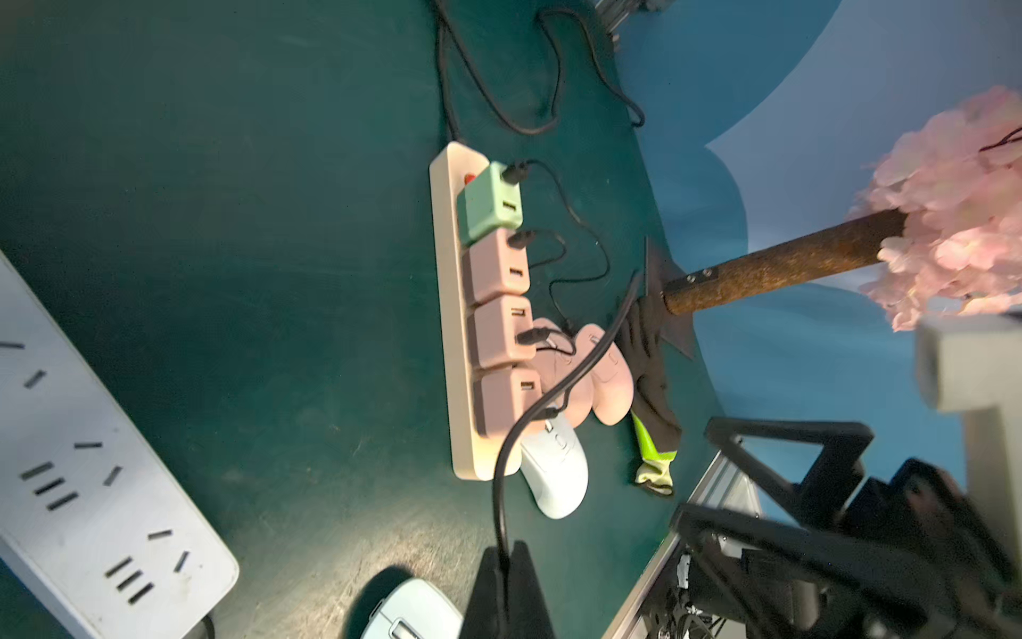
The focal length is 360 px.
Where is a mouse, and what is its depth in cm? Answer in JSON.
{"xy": [555, 469], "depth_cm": 29.1}
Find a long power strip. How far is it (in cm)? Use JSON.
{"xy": [112, 547], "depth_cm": 13.5}
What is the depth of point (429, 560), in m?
0.24
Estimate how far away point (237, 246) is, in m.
0.20
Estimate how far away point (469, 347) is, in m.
0.26
